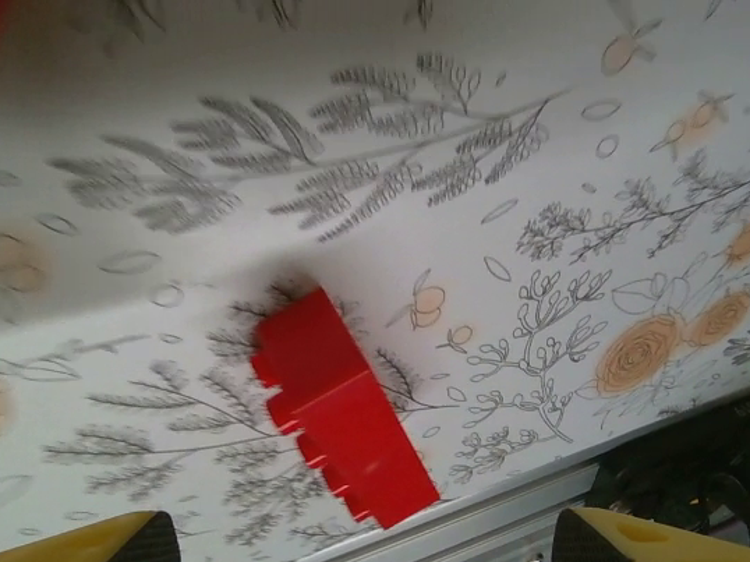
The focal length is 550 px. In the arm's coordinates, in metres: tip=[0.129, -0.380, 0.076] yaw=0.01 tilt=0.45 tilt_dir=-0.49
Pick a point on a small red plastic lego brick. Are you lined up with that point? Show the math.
Small red plastic lego brick: at (354, 439)
Where the gripper would land: (309, 419)
Error right in the image: about 0.010 m
Error up in the image: about -0.010 m
Image right, in the arm's axes = (cos(yaw), sin(yaw)) = (cos(0.01), sin(0.01)) = (1.000, 0.010)
Image up, in the arm's axes = (-sin(yaw), cos(yaw)) = (-0.010, 1.000)
Move = error right * image right + error up * image up = 0.010 * (1.000, 0.010) + (-0.010) * (-0.010, 1.000) = (0.010, -0.010) m
Target = tip + move = (0.129, -0.380) + (0.010, -0.010) = (0.139, -0.390) m
Distance to move = sqrt(0.010^2 + (-0.010)^2) = 0.014 m
Lined up (within 0.02 m)? 0.014 < 0.02, so yes
